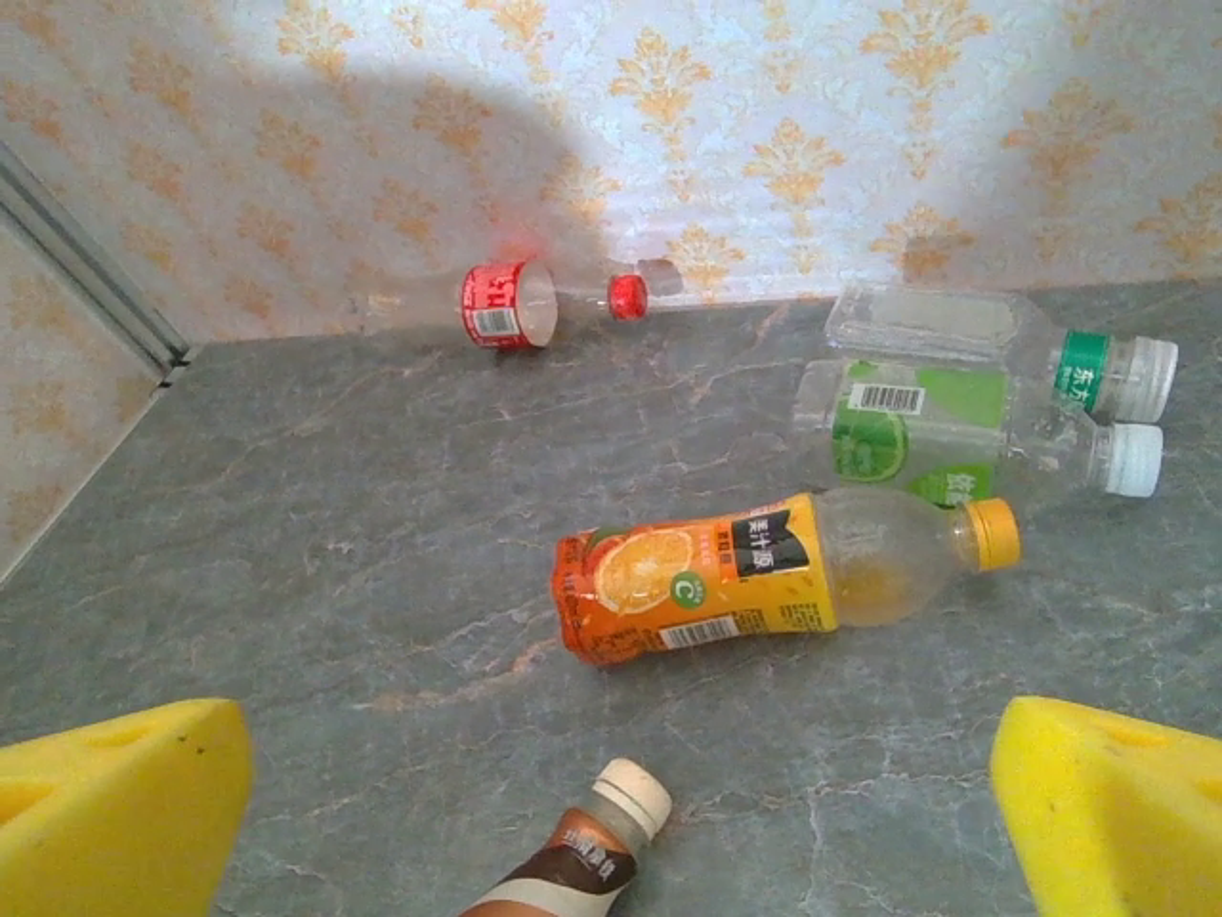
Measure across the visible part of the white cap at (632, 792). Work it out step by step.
Actual span ≈ 3.2 cm
Opposite edges: (604, 768), (665, 820)
Apparent span = sqrt((665 - 604)^2 + (820 - 768)^2) = 80 px
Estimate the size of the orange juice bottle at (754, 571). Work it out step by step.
Actual span ≈ 20.2 cm
Opposite edges: (555, 600), (1018, 533)
Apparent span = sqrt((1018 - 555)^2 + (600 - 533)^2) = 468 px
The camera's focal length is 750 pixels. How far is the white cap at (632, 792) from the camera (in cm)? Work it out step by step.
Distance from the camera = focal length * actual span / apparent span = 750 * 3.2 / 80 = 30.0 cm
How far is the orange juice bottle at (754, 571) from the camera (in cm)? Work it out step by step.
Distance from the camera = focal length * actual span / apparent span = 750 * 20.2 / 468 = 32.4 cm
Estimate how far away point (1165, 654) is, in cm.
30.6
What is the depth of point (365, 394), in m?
0.59
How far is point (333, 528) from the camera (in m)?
0.50
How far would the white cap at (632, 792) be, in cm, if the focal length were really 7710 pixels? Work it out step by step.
Distance from the camera = focal length * actual span / apparent span = 7710 * 3.2 / 80 = 308.4 cm
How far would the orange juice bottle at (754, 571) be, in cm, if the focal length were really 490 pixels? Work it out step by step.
Distance from the camera = focal length * actual span / apparent span = 490 * 20.2 / 468 = 21.1 cm
